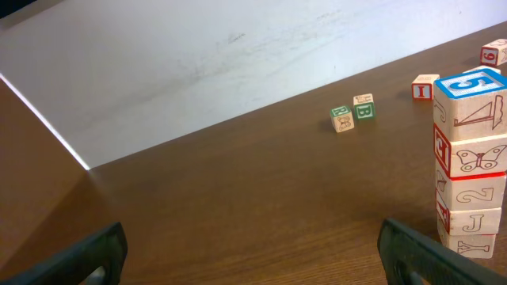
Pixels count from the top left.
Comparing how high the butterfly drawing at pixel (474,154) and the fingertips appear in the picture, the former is higher.
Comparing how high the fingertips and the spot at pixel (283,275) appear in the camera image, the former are higher.
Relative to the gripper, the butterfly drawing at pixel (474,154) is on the right.
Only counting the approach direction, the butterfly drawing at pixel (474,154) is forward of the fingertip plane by 7.0 cm.
